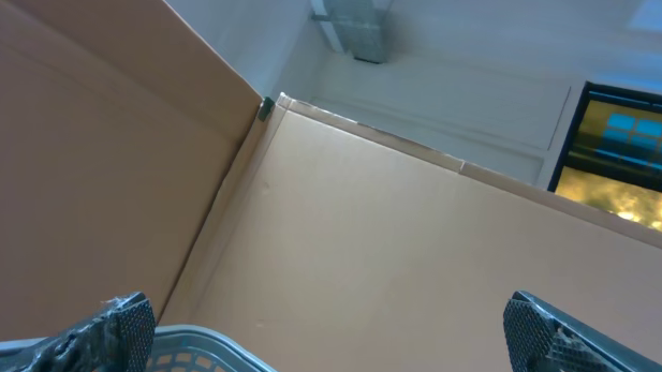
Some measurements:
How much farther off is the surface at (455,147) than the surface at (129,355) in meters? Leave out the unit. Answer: 2.22
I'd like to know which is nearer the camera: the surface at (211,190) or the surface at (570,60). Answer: surface at (211,190)
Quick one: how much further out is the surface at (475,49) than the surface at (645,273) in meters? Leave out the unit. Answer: 1.65
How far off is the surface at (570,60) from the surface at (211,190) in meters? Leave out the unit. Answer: 2.17
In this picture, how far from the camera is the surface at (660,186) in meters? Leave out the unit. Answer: 1.86
